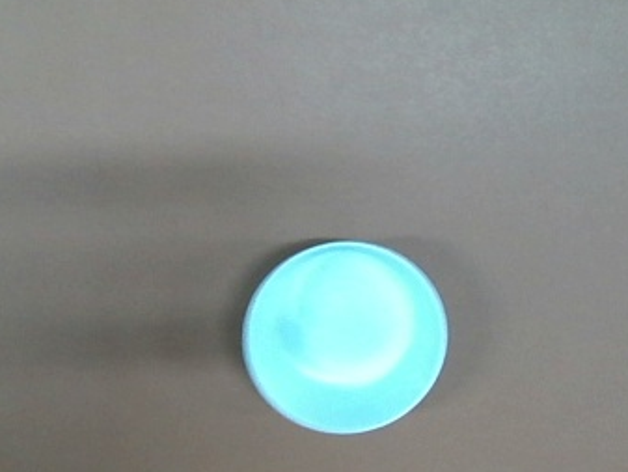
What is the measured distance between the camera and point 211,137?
1.495ft

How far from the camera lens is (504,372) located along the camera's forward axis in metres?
0.480

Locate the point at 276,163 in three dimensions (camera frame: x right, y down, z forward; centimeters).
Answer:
(-2.3, -4.4, 45.8)

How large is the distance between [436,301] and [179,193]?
17.5 cm

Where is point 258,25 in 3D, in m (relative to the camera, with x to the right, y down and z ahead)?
(-0.033, -0.124, 0.444)

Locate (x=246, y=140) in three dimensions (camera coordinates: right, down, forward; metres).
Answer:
(-0.042, -0.058, 0.456)

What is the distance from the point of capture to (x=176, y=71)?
0.449 meters

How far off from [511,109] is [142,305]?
26.4 cm

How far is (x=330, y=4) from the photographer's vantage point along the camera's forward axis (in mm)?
441

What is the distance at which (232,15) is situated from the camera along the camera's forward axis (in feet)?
1.454

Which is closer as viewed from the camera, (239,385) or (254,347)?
(254,347)

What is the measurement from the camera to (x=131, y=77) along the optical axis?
45.0 cm

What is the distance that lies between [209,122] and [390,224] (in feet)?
0.425

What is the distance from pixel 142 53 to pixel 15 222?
0.136 meters

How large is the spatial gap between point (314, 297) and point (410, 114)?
128 millimetres

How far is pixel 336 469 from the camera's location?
49.4cm

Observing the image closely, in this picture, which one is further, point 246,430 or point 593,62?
point 246,430

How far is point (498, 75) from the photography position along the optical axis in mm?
447

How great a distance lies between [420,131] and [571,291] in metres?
0.143

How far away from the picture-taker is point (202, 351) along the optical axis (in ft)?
1.575
